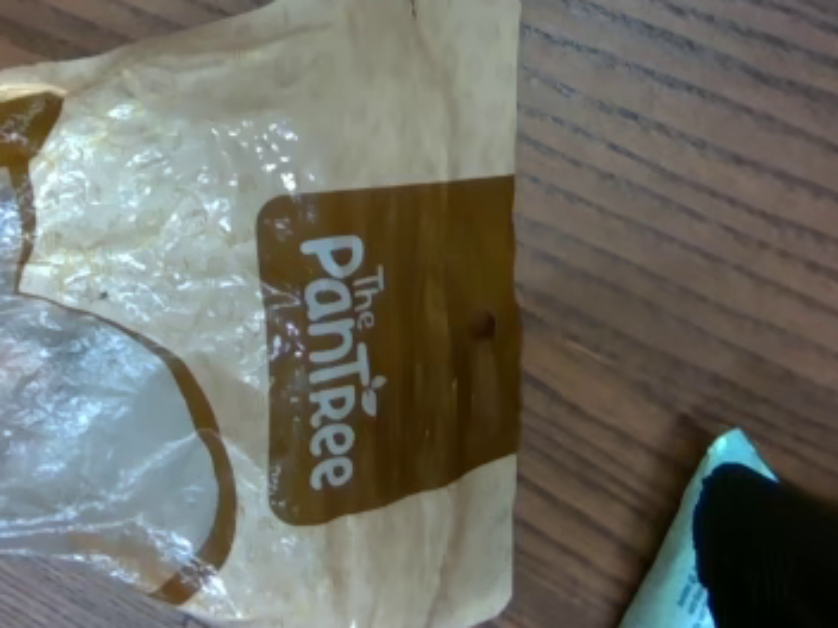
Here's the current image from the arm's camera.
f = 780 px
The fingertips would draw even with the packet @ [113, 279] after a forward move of 6.5 centimeters.
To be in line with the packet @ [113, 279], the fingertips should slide 4.4 centimeters left.
